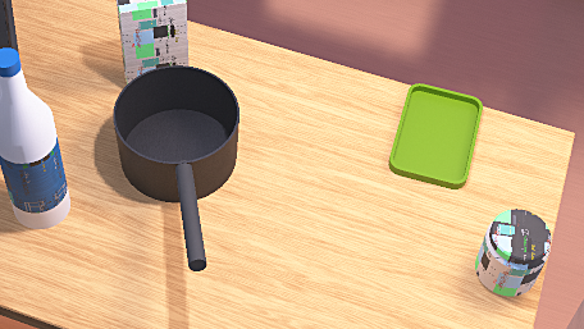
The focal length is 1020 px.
spatial distance the bottle at 27,147 to the jar at 512,252: 0.61 meters.
camera depth of the jar at 512,252: 1.27 meters.
the tray at 436,136–the pot at 178,131 distance: 0.37 meters.
camera range to the pot at 178,131: 1.46 meters.
the tray at 436,136 distance to camera: 1.49 meters.
distance point 159,146 to point 229,22: 1.12 meters.
point 183,76 vs the bottle at 27,147 nearer: The bottle at 27,147.
